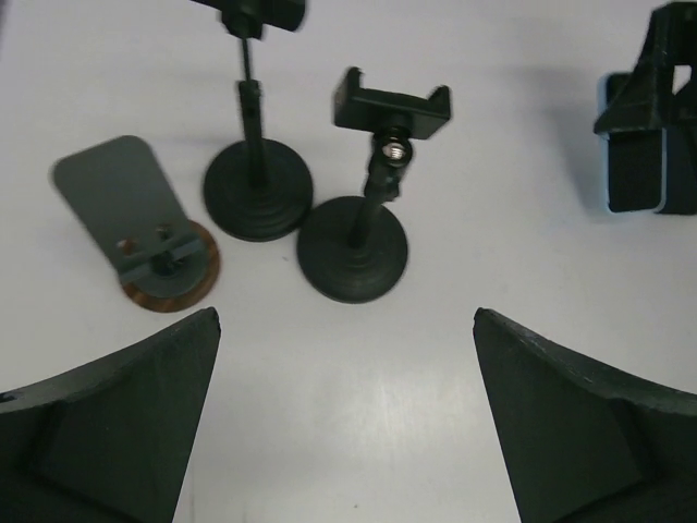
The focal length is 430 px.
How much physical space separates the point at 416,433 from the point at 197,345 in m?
0.306

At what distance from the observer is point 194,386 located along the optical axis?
0.411ft

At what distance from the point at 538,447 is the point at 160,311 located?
1.174 feet

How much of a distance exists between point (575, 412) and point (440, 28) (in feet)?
1.905

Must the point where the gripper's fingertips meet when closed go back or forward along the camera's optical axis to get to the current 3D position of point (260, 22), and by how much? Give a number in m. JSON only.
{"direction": "forward", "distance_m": 0.110}

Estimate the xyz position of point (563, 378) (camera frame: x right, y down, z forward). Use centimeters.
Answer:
(4.4, 2.3, 8.8)

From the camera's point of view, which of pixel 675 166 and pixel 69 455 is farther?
pixel 675 166

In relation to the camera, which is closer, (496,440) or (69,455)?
(69,455)

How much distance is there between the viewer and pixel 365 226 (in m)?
0.372

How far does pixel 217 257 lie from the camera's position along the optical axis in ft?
1.336

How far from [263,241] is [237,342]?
0.101 m

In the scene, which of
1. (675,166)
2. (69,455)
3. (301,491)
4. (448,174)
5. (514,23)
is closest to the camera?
(69,455)

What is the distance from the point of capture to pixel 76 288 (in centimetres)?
38.5

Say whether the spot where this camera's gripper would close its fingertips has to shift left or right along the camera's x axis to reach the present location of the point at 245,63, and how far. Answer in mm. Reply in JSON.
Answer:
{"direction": "left", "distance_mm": 64}

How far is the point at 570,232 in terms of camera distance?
1.568 feet

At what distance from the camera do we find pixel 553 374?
3.63 inches

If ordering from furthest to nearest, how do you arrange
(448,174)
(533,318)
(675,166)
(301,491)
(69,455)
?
(675,166) > (448,174) > (533,318) > (301,491) > (69,455)

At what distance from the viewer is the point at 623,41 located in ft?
1.932

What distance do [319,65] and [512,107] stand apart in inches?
9.48

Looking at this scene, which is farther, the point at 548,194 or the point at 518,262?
the point at 548,194

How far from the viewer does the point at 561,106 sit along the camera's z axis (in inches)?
21.08

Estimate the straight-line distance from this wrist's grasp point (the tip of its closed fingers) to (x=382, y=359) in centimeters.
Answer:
26.5

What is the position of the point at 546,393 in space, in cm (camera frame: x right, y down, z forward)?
(4.4, 2.8, 9.6)

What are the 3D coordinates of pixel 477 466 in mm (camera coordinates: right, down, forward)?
(115, 180, 384)

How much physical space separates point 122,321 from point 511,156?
44.9cm

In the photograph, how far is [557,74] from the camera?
55.2 centimetres

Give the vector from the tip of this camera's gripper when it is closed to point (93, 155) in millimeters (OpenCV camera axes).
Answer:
(-170, -92, 133)
